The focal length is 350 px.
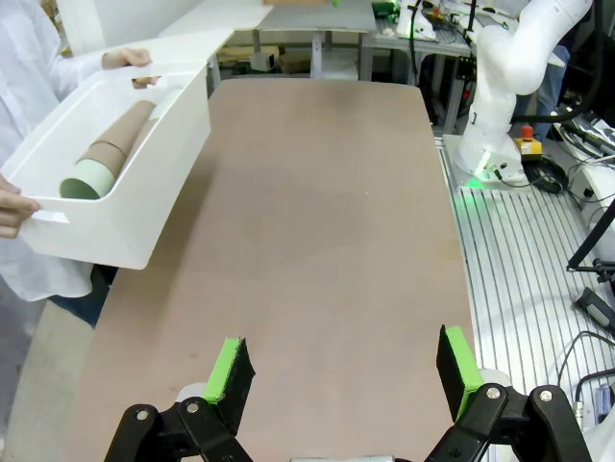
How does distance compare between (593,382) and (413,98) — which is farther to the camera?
(413,98)

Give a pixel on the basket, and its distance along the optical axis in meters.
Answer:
[143,193], 0.395 meters

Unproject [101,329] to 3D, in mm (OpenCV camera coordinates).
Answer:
(-343, 153, 493)

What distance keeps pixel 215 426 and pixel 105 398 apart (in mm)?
478

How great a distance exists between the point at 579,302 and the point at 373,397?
0.579 meters

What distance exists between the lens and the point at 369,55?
185.7 centimetres

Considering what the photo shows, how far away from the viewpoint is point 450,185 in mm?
883

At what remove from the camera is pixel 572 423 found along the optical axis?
6.4 cm

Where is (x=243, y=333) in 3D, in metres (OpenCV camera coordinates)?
(-0.096, 0.142, 0.494)

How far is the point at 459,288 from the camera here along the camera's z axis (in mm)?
532

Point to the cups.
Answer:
(111, 148)

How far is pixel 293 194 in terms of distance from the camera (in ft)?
2.197

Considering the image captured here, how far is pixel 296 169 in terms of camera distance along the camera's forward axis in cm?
71.5

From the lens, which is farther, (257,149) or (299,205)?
(257,149)

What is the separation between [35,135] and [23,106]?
0.076 m

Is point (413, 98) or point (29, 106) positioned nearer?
point (29, 106)

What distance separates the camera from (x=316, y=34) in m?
1.706

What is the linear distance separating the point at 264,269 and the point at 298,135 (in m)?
0.372

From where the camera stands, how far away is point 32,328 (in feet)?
4.640
